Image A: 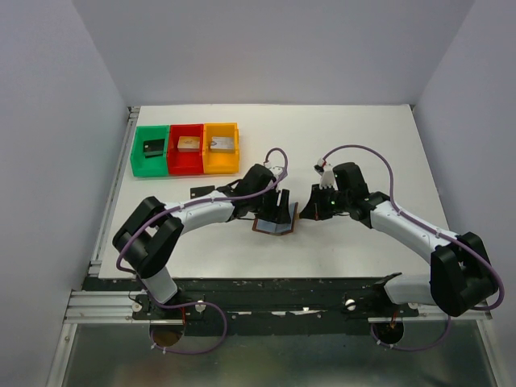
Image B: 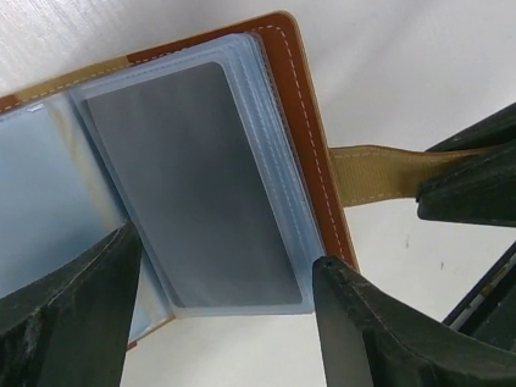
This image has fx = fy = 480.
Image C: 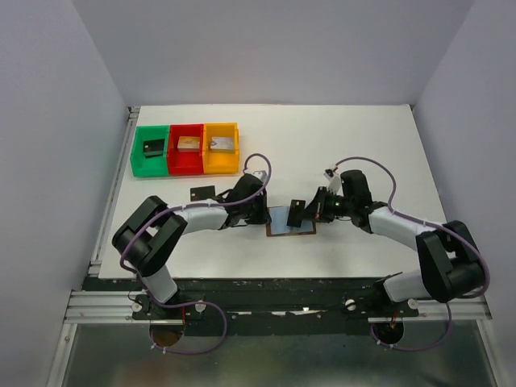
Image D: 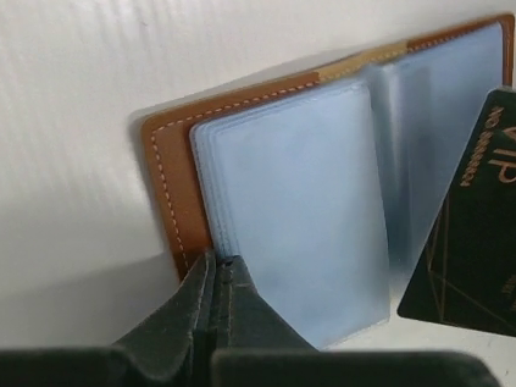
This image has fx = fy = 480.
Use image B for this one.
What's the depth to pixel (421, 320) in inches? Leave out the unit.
3.6
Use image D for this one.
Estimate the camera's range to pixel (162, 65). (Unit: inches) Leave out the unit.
5.2
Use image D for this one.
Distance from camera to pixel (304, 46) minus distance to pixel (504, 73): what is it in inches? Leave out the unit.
-1.4
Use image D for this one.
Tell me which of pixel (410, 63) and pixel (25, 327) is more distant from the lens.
pixel (410, 63)
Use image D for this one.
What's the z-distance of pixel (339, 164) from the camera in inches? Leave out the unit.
6.2
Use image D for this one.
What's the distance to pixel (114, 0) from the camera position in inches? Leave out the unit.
4.8
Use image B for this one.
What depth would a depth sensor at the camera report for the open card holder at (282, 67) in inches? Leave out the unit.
5.2
